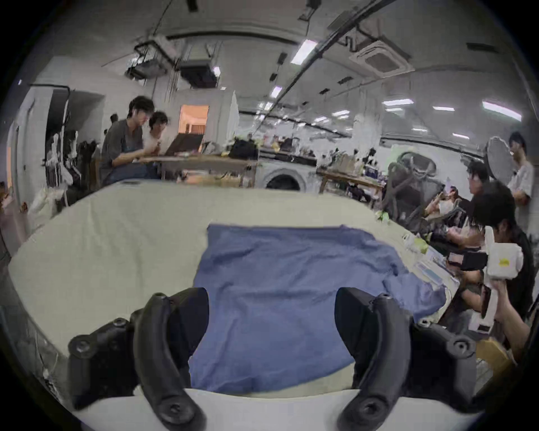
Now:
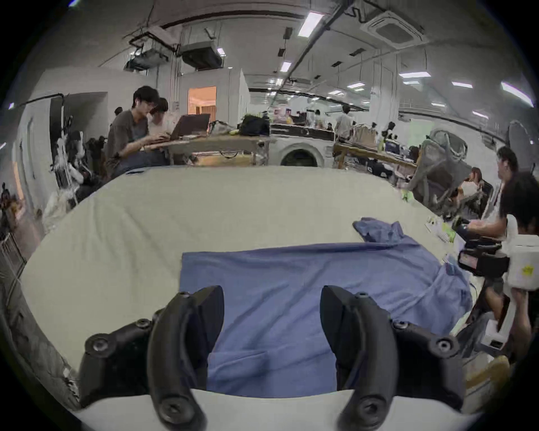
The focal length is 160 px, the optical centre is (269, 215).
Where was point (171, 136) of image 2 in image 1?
[167, 151]
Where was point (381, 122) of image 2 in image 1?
[363, 148]
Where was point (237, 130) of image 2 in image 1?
[228, 152]
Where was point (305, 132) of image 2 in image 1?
[290, 159]
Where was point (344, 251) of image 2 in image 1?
[324, 259]
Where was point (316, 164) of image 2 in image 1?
[299, 189]
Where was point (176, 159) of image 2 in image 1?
[168, 175]
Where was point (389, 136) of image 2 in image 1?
[369, 162]
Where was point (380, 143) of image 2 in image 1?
[359, 169]
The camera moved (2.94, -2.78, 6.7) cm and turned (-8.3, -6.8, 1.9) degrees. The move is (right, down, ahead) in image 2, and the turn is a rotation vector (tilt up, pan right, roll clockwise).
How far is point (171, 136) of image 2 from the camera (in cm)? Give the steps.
In image 1: (167, 151)
Lens distortion: too large to triangulate
Estimated depth ≈ 91.5 cm
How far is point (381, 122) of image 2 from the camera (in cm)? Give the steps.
In image 1: (363, 148)
Lens distortion: too large to triangulate
Estimated depth ≈ 445.4 cm
